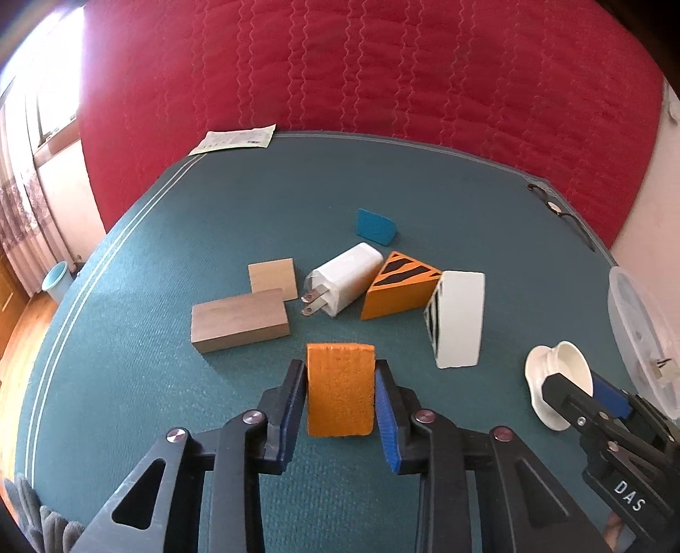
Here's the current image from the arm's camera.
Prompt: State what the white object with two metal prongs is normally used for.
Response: Charging electronic devices

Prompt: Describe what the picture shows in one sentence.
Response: A gripper holds a small orange block above a teal table scattered with blocks and other small items, in front of a red quilted cloth.

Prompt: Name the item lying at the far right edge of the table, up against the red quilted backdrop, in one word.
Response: Glasses

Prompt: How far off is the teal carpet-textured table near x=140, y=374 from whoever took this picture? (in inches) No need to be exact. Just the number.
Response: 5

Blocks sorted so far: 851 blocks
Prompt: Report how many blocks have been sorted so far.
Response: 851 blocks

